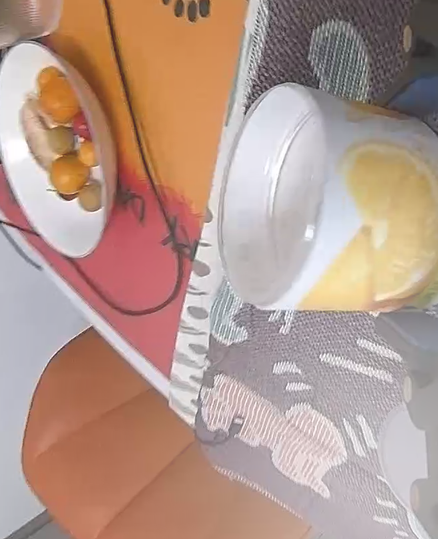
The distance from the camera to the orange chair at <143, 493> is 70 centimeters.
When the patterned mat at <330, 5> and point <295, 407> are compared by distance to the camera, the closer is the patterned mat at <330, 5>.
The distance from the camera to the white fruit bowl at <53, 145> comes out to 42 centimeters.
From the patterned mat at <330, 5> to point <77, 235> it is 31 centimeters.
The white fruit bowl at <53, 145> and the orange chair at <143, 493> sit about 53 centimeters from each other.
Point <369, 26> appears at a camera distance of 21 centimeters.
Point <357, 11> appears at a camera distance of 21 centimeters.
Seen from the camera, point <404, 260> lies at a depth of 11 centimeters.
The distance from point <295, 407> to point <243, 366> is 5 centimeters.
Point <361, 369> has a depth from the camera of 31 centimeters.
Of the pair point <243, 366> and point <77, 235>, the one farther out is point <77, 235>.
